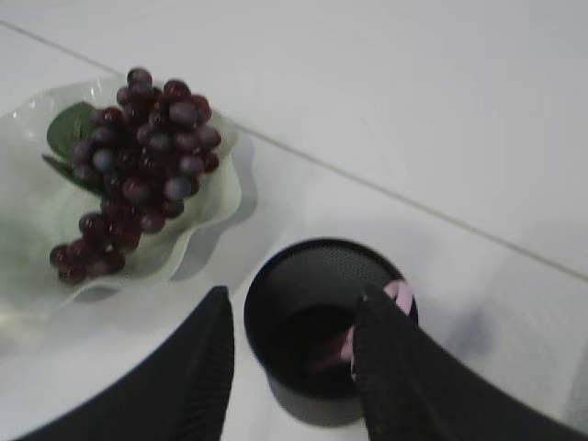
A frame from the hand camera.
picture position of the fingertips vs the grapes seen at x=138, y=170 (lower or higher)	lower
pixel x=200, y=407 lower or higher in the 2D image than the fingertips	lower
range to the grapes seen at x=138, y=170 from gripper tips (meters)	0.22
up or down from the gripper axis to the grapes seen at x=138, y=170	down
